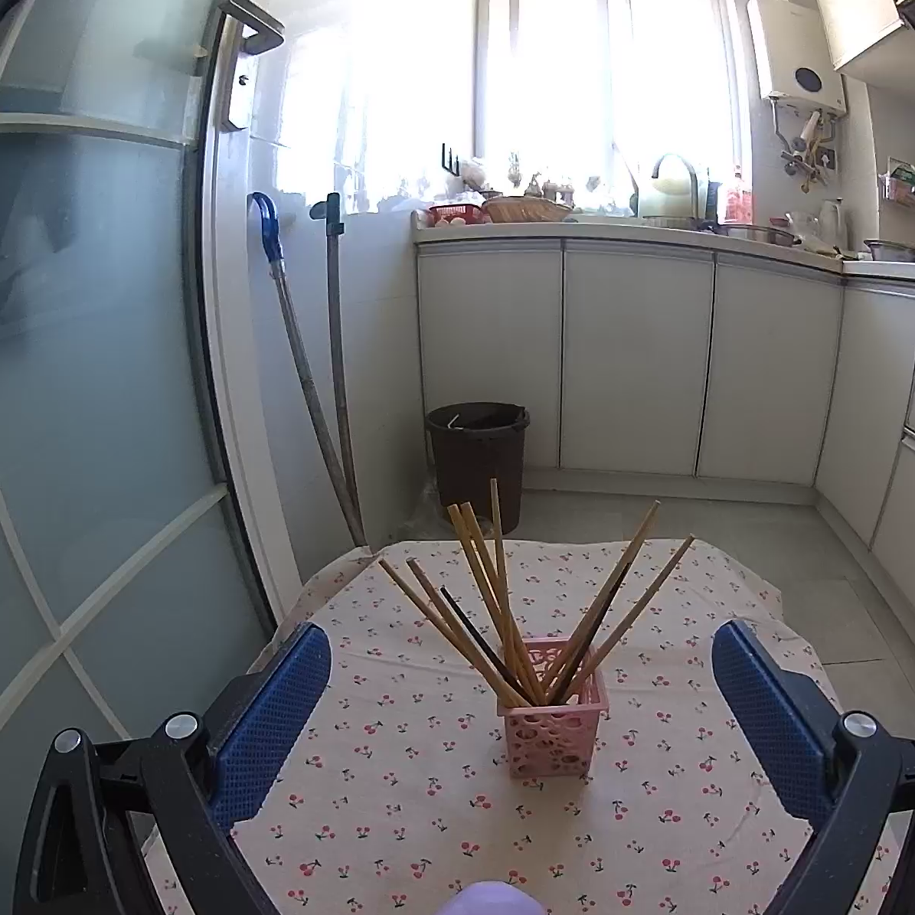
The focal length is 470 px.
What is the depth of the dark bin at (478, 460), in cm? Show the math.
Physical size: about 22.0 cm
Opposite edges: (433, 461), (523, 470)
Size in pixels = sqrt((523 - 433)^2 + (470 - 461)^2) = 90 px
Depth = focal length * physical size / size in pixels = 470 * 22.0 / 90 = 114.9 cm
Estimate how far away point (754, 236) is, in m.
1.143
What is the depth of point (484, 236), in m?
1.109
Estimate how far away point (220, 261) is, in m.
0.358
